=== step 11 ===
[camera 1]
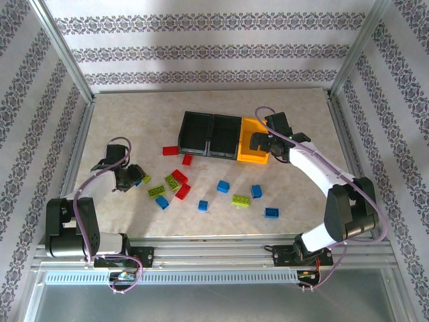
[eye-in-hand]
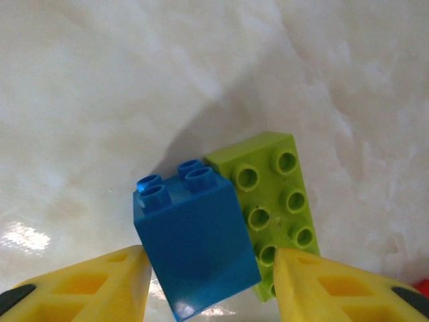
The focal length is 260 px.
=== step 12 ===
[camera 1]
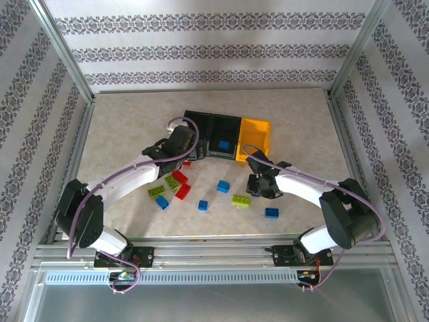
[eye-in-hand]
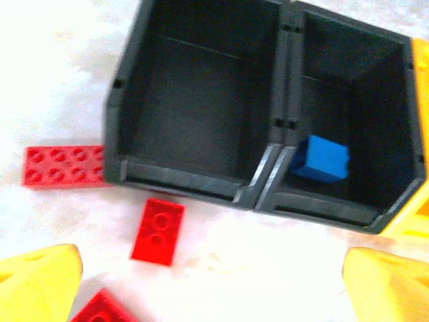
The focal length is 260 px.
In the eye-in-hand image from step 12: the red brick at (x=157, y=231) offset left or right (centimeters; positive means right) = -4
